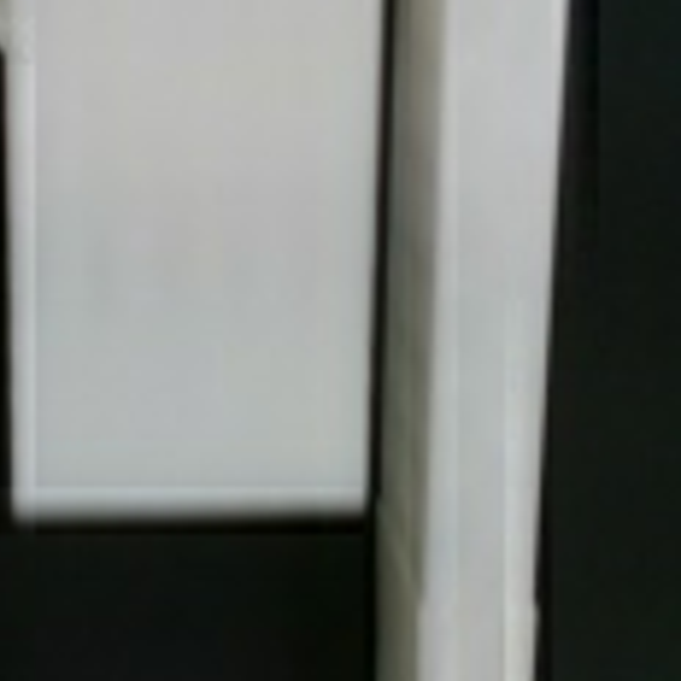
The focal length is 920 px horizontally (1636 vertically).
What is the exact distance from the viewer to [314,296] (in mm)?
87

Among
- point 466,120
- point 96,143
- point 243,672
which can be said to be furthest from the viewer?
point 243,672

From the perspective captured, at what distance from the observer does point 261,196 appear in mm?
85

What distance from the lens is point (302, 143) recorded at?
0.279 ft

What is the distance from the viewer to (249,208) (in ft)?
0.28

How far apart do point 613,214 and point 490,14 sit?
0.179 feet

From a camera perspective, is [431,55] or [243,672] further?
[243,672]

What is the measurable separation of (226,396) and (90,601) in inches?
4.27

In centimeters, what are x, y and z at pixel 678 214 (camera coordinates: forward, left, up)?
(19.9, -6.8, 1.4)

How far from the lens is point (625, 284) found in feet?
0.65

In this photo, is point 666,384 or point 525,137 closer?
point 525,137

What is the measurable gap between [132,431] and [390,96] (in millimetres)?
105

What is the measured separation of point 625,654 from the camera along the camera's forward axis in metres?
0.21

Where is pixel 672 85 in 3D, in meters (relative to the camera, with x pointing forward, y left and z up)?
(0.194, -0.065, 0.029)

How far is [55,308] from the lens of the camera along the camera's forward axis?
0.08 meters

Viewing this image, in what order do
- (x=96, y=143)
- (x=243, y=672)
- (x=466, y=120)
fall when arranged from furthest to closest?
(x=243, y=672) → (x=466, y=120) → (x=96, y=143)

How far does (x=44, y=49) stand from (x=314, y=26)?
24 mm

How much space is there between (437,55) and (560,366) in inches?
2.32

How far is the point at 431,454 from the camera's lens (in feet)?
0.54

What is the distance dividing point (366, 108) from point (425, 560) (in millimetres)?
88

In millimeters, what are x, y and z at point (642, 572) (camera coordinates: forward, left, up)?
(209, -64, -28)

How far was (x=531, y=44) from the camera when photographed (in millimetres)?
155
